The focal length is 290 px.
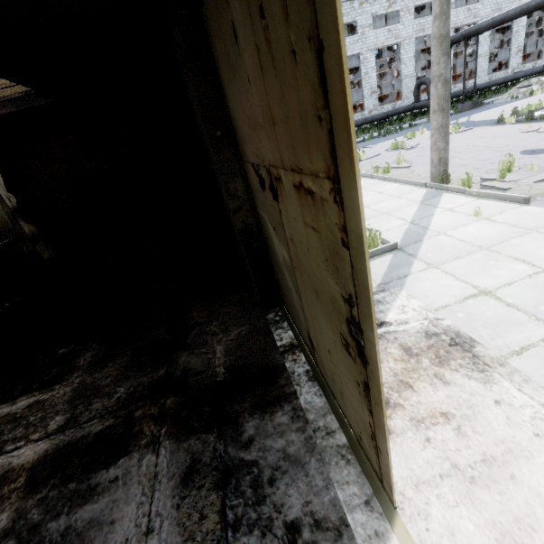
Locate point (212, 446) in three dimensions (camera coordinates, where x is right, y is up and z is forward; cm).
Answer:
(-53, -157, 256)

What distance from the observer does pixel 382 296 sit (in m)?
4.41

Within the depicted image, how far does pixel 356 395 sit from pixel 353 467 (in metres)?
0.75

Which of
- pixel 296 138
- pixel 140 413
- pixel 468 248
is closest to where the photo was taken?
pixel 296 138

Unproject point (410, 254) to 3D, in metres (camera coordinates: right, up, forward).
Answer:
(2.65, 0.32, 5.47)

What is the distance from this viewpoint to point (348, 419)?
2309 millimetres

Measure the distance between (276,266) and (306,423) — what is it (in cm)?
178

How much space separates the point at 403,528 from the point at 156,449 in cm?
212

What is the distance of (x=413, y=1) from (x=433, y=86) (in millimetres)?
31147

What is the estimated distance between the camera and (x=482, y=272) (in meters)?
4.46

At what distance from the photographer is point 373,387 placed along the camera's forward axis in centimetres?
142

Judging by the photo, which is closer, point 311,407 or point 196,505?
point 196,505

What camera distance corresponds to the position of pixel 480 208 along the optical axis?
6495 mm

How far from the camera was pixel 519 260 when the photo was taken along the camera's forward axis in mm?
4480

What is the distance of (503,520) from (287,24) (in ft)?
9.45

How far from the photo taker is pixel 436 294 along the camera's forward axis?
4261mm

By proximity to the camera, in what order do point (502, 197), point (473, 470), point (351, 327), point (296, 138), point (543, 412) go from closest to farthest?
point (296, 138) → point (351, 327) → point (473, 470) → point (543, 412) → point (502, 197)

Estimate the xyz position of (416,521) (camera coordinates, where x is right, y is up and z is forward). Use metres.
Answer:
(0.91, -1.57, 1.77)

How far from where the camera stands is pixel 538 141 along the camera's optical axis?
33.5ft

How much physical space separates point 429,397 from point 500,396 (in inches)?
24.9

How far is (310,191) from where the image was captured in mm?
1384

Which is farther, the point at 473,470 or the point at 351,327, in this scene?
the point at 473,470

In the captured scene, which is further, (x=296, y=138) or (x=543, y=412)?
(x=543, y=412)
